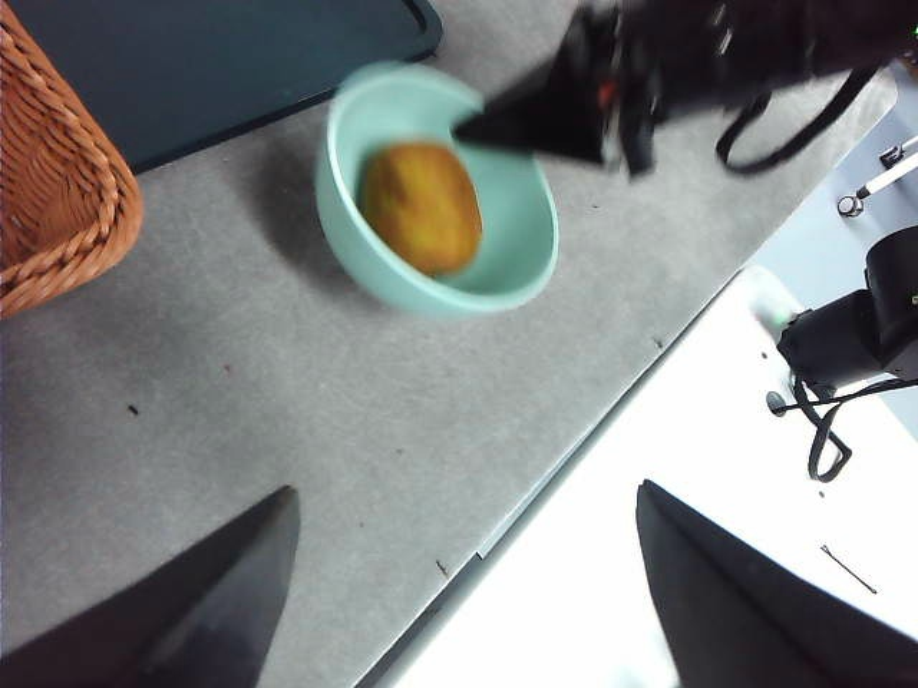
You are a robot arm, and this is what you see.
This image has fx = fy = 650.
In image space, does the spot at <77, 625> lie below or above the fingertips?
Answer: below
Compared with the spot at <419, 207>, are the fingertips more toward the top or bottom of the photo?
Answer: bottom
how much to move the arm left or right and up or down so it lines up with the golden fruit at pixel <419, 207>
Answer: left 2.6 cm; up 2.2 cm
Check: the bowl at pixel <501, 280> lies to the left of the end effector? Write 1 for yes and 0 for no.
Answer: 0
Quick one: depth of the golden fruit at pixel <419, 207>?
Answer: around 32.3 cm
